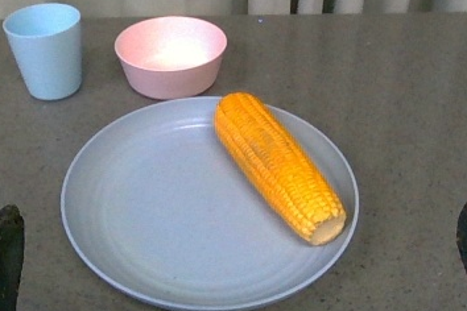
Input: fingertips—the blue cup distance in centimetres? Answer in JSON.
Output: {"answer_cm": 44.6}
